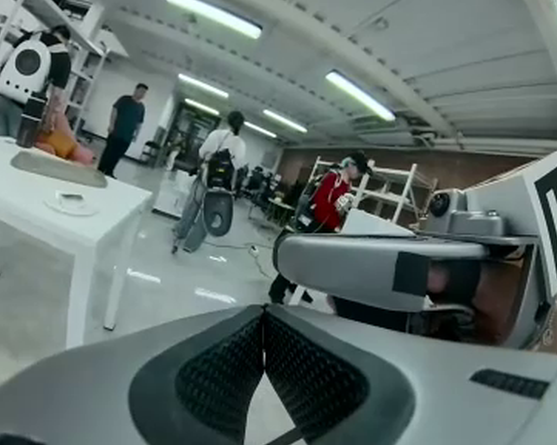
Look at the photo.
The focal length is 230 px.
### Next: pixel (395, 122) or pixel (438, 8), which is closer to the camera?
Options: pixel (438, 8) | pixel (395, 122)
pixel (438, 8)

### In this picture, how far from the camera is pixel (77, 235)?
Options: 85 centimetres | 43 centimetres
43 centimetres

### Is the separation between pixel (417, 214) and the camera under 500 centimetres?
Options: Yes | No
Yes

